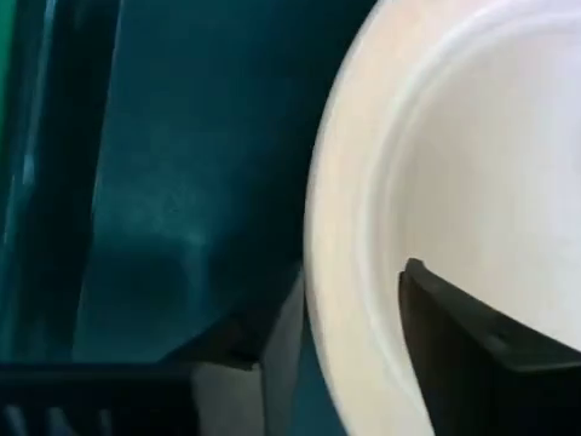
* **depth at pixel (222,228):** 130 mm
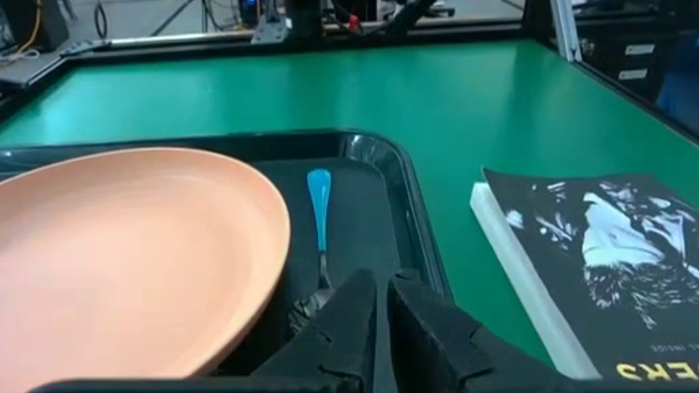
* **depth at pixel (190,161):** 373 mm
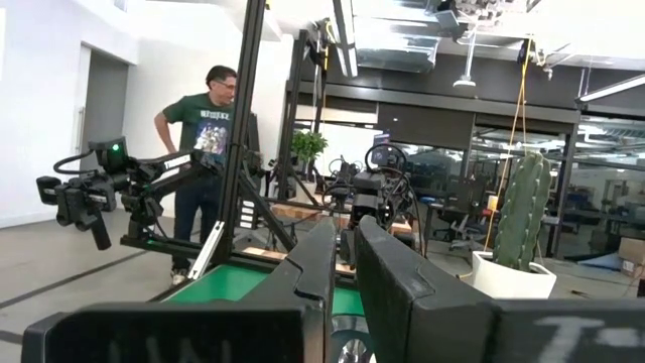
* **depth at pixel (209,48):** 3915 mm
